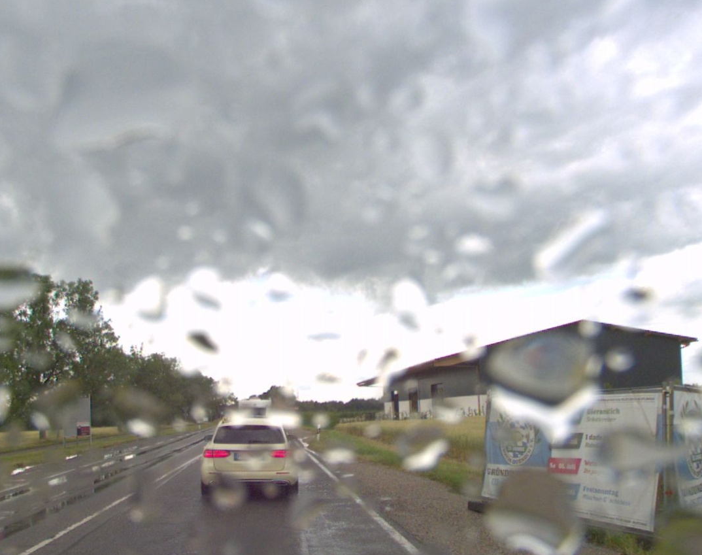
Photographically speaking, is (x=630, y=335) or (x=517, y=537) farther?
(x=630, y=335)

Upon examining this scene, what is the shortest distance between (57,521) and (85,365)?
158 ft

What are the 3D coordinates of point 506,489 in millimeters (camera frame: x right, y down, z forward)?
(2456, 3360, 10219)

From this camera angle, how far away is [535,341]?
73.2 m

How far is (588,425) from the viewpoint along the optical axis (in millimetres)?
8984

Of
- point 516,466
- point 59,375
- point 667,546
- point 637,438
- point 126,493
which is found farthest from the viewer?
point 59,375

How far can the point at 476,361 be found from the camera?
241 ft

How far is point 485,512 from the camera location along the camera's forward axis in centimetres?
1054

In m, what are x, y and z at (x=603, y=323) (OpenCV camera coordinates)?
(26.69, 5.50, 74.20)

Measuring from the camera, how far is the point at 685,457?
8135 mm

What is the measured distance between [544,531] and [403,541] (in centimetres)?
252

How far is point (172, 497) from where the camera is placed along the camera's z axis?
10894mm

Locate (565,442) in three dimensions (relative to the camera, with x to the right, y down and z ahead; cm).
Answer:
(299, 235, 931)

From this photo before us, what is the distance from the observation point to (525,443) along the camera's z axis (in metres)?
10.1

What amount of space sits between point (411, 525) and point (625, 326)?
71.3 meters

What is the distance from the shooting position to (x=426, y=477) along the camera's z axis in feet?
51.0

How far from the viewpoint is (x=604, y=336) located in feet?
244

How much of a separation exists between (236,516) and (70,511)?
2835 millimetres

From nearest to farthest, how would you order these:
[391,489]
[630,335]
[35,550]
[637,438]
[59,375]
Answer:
[35,550], [637,438], [391,489], [59,375], [630,335]

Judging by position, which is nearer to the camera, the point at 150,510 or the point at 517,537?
the point at 517,537

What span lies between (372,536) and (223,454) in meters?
3.83

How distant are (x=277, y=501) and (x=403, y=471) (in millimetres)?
7119

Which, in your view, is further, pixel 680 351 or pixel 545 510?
pixel 680 351
